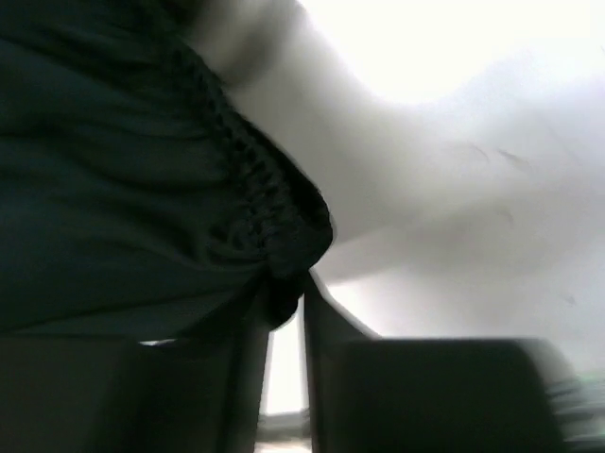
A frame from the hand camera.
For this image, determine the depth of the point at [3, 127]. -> 0.180 m
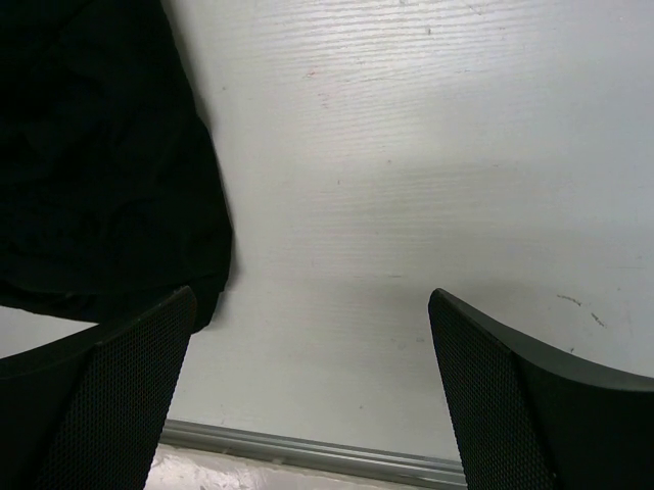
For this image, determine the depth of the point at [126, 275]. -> 0.334 m
